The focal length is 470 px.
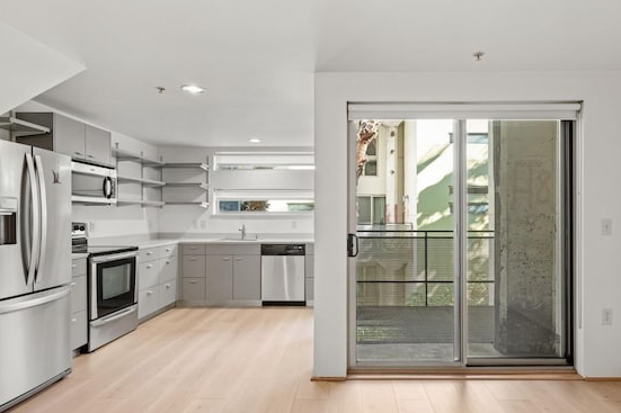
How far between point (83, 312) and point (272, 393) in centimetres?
204

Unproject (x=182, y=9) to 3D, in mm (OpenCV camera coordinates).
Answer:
(-656, -1009, 2465)

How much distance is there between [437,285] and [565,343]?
1083mm

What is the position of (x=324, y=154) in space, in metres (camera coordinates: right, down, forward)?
(0.10, -0.38, 3.51)

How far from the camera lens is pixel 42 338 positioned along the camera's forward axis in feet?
10.7

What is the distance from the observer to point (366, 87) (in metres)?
3.53

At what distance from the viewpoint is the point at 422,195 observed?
145 inches

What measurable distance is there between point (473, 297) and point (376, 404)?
1.21m

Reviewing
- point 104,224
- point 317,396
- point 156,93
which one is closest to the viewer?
point 317,396

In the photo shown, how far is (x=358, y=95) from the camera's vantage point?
3.53 meters

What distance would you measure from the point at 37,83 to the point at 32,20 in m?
0.54

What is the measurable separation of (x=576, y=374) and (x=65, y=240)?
3.99 m

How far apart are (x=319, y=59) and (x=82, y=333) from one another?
3088 mm

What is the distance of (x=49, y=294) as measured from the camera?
335cm

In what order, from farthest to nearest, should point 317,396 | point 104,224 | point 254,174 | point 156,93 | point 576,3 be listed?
point 254,174 > point 104,224 > point 156,93 > point 317,396 > point 576,3

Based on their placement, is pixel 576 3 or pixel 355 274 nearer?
pixel 576 3

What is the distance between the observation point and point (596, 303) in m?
3.39

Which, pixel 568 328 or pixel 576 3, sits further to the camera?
pixel 568 328

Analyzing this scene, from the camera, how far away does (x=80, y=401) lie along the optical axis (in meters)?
3.13

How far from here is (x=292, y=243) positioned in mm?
6268

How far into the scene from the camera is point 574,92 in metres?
3.45

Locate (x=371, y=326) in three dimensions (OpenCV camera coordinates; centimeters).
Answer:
(48, 95, 366)
